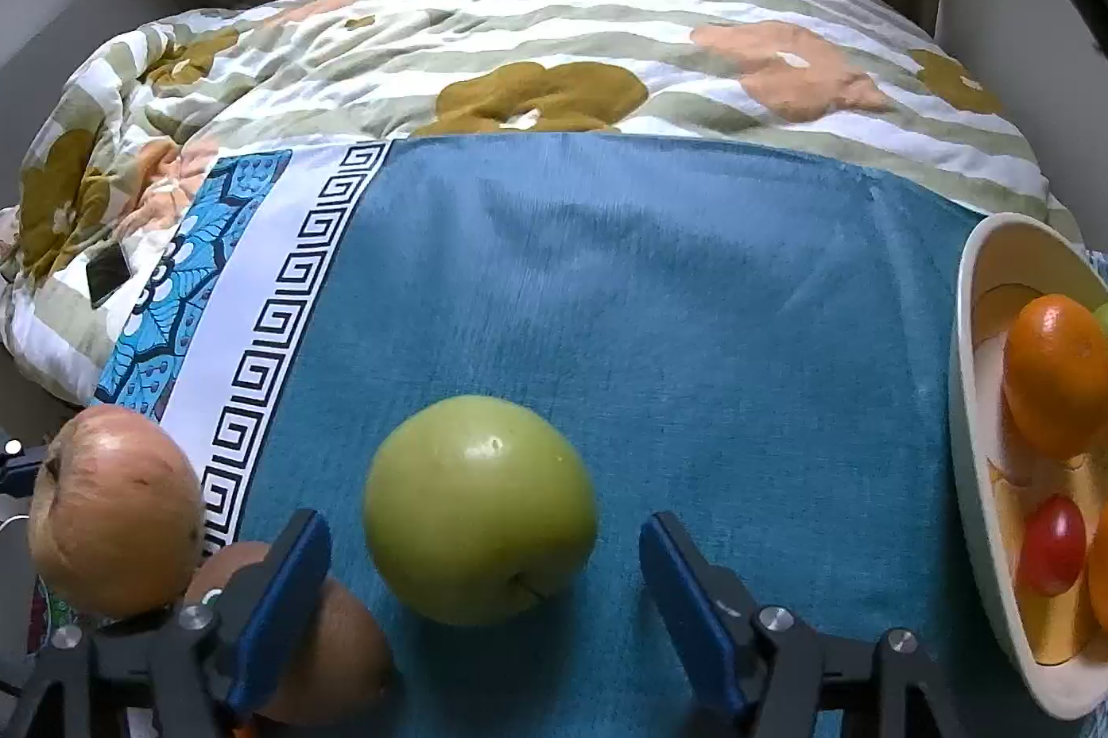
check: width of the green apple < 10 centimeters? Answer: Yep
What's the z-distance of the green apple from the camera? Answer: 9.3 centimeters
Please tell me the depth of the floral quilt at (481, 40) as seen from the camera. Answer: 59.5 centimeters
